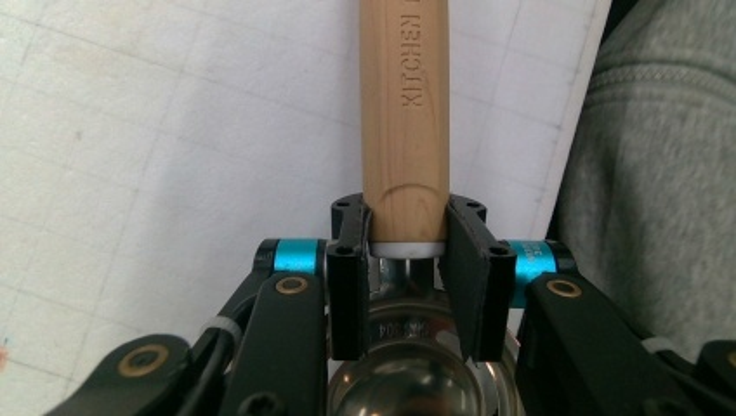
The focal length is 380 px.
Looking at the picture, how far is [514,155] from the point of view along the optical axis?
119mm

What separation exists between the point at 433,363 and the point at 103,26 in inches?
5.48

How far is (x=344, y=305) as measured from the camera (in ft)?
0.238

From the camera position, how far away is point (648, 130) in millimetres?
138

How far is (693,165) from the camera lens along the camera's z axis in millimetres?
136

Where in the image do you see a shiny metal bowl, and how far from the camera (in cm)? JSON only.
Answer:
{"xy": [408, 382], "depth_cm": 8.2}

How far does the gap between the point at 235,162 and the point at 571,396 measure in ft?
0.339

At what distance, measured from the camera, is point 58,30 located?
0.118 metres

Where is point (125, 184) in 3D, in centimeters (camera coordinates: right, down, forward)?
(-7.5, -0.7, 11.6)

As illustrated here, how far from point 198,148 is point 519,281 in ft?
0.324

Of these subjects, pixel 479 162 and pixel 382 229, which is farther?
pixel 479 162

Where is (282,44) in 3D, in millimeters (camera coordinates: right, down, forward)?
(-27, -52, 119)

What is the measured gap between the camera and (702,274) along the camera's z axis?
13.2 cm

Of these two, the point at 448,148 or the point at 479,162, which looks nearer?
the point at 448,148

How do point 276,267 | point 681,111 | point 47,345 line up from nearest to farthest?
point 276,267 → point 47,345 → point 681,111

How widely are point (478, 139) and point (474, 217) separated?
0.142 feet

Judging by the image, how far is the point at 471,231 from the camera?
0.260 ft

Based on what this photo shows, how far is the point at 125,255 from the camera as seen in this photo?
4.50 inches
